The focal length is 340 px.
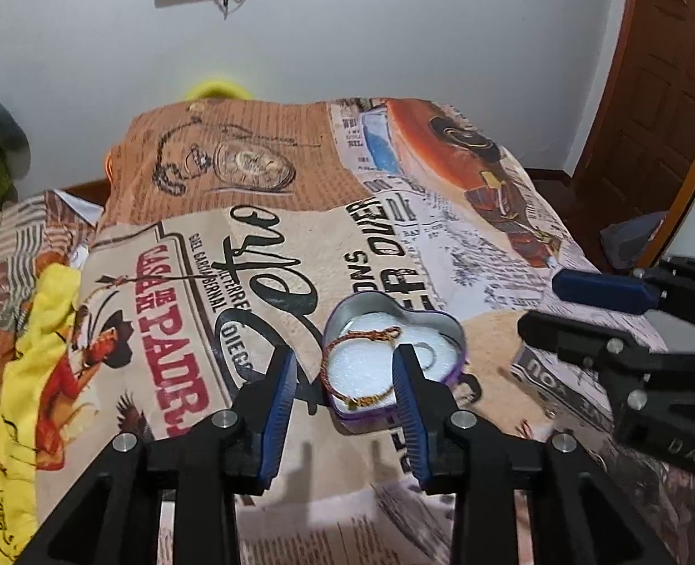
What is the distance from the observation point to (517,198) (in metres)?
0.547

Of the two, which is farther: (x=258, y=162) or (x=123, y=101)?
(x=123, y=101)

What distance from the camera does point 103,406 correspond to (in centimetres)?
20.3

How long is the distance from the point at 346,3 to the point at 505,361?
1.314 meters

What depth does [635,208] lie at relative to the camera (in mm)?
1373

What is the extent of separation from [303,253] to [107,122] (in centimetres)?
127.3

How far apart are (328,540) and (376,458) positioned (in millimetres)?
63

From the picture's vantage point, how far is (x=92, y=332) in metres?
0.236

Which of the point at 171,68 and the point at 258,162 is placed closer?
the point at 258,162

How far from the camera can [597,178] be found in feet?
5.259

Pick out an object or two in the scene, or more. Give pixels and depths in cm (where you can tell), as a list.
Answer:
- wooden door [673, 78]
- purple heart-shaped tin [451, 368]: 20.7 cm
- red-gold cord bracelet [339, 350]

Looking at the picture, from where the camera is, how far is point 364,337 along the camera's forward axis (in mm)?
243

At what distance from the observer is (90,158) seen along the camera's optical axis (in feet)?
3.493

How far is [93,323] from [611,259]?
187.5cm

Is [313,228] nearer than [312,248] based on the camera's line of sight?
No

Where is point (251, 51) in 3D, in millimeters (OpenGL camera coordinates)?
(-355, 849, -1016)

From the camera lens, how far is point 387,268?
1.057 ft

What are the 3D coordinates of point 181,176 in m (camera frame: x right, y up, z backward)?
(-0.239, 0.151, -0.434)
